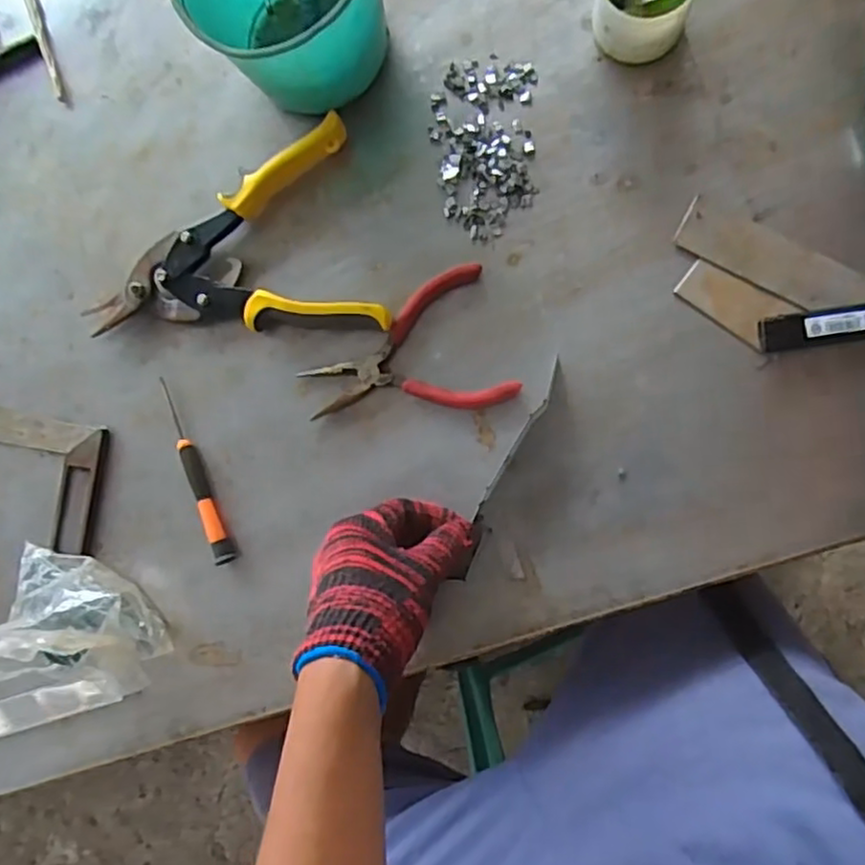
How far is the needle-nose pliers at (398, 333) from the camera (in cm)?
49.6
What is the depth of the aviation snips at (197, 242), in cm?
50.9
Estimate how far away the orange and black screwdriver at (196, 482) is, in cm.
51.2
